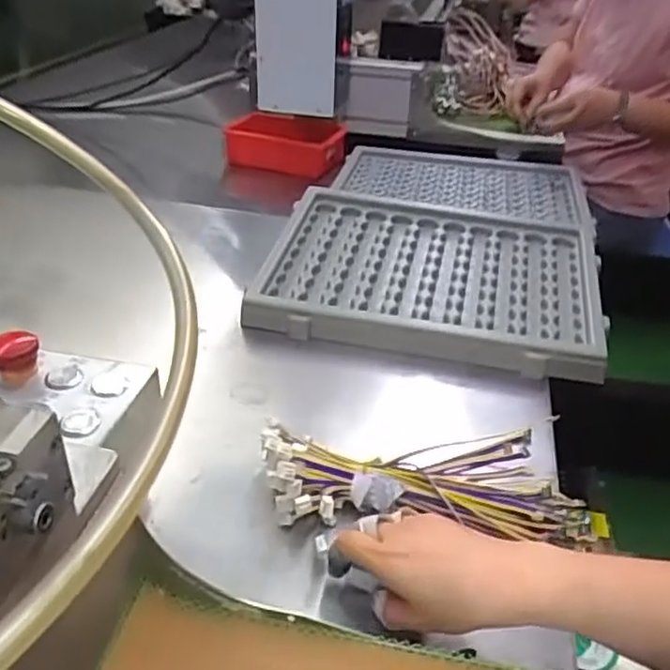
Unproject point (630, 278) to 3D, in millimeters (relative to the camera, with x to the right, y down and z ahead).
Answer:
(594, -114, 1338)

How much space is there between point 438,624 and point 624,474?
65.6 centimetres

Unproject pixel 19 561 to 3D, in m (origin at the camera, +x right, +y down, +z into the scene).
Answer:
(-0.125, 0.089, 0.262)

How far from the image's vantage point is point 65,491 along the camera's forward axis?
0.293 meters

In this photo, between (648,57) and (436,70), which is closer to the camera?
(648,57)

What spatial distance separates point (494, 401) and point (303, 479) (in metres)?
0.273

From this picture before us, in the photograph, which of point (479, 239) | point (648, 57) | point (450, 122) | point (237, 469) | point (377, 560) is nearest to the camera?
point (377, 560)

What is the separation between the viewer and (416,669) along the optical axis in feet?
1.217

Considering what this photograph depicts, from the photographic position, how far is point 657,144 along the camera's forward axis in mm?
1299

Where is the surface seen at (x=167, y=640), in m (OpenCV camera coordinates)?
(-0.093, 0.170, 0.371)

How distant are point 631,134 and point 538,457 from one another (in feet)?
3.004

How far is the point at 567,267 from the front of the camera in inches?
33.71

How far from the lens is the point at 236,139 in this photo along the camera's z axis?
1.232 m

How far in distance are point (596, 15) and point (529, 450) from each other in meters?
1.000

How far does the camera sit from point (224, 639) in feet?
1.245

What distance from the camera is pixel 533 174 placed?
46.81 inches

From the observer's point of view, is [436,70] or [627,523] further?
[436,70]

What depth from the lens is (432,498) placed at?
0.521 m

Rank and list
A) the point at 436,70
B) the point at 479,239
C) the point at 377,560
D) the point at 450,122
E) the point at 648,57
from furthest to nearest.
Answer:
the point at 436,70, the point at 450,122, the point at 648,57, the point at 479,239, the point at 377,560

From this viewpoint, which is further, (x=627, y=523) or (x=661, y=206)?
(x=661, y=206)

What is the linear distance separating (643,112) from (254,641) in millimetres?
1224

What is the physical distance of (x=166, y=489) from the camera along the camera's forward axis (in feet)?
1.839

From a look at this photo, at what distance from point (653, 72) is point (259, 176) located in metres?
0.730
